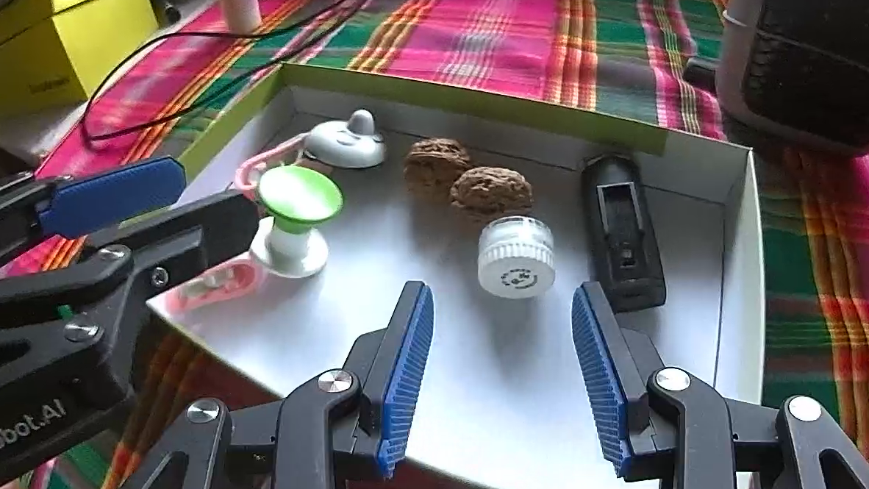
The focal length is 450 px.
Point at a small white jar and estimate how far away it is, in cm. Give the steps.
Position in the image: (517, 258)
Endpoints: (477, 257), (554, 257)
Apparent size = 554 − 477 = 77 px
True size ≈ 2.6 cm
Depth = focal length × true size / apparent size = 450 × 2.6 / 77 = 15.2 cm
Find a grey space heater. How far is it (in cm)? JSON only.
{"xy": [825, 19], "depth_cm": 16.6}
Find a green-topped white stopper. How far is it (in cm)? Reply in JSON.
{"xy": [296, 216], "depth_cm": 14.7}
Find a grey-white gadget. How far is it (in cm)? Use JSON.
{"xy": [350, 140], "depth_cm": 19.0}
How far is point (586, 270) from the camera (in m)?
0.17
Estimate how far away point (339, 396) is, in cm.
7.2
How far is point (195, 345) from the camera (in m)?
0.12
